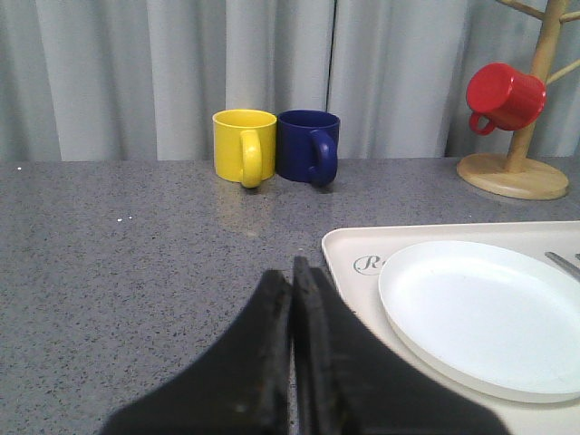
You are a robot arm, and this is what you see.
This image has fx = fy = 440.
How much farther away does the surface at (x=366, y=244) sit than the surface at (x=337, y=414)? ~16.5 inches
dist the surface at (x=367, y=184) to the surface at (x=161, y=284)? ~13.2 inches
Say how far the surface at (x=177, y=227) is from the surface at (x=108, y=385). ~8.5 inches
